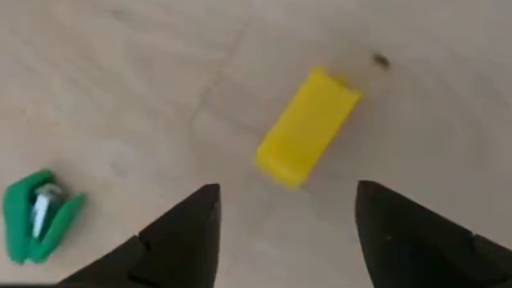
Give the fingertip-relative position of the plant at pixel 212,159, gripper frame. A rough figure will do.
no plant in view

